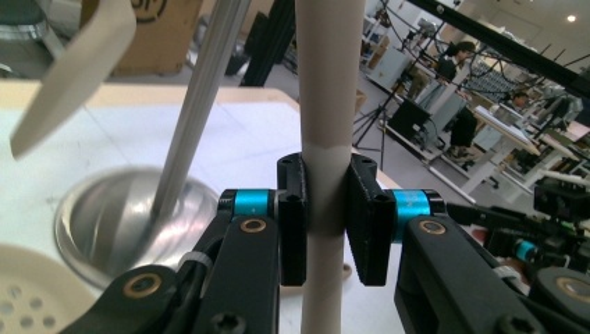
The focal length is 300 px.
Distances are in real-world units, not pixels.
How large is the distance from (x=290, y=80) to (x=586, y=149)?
181.30 inches

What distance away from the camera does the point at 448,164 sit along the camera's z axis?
10.910ft

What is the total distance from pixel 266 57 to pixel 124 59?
0.799m

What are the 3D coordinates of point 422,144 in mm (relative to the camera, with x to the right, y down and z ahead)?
(1282, -227, 3041)

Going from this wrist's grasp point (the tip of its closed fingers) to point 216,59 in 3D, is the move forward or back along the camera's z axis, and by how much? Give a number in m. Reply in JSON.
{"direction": "forward", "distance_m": 0.078}

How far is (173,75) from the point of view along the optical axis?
76.54 inches

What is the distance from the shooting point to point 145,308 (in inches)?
1.91

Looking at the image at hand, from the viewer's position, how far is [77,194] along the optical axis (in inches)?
9.87

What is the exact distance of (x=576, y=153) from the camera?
4.229 meters

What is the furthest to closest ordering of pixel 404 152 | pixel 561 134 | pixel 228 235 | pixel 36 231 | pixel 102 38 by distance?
pixel 561 134, pixel 404 152, pixel 36 231, pixel 102 38, pixel 228 235

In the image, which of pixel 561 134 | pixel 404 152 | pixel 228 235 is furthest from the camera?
pixel 561 134

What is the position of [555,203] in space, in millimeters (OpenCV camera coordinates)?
(265, 38, 304)

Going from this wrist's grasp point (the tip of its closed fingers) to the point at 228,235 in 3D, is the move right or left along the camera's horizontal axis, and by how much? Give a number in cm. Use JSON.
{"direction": "left", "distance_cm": 2.4}

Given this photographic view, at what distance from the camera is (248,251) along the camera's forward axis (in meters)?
0.061

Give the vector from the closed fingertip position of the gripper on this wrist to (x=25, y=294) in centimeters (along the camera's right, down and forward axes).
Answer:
(-16.4, 6.6, 5.8)

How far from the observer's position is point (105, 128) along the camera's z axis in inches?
13.11

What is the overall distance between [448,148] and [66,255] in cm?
385.3

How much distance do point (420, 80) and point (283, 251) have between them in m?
4.674

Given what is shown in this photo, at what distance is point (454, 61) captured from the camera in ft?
10.472

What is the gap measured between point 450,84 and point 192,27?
2514 mm

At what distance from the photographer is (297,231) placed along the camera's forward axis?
0.078m

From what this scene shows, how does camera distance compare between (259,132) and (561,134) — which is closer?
(259,132)

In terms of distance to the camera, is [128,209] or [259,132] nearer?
[128,209]

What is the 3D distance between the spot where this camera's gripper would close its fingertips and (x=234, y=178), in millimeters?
274

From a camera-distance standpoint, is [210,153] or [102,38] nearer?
[102,38]

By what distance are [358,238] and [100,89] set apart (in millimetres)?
420

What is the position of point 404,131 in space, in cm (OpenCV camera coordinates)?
(108.7, -35.0, 301.0)
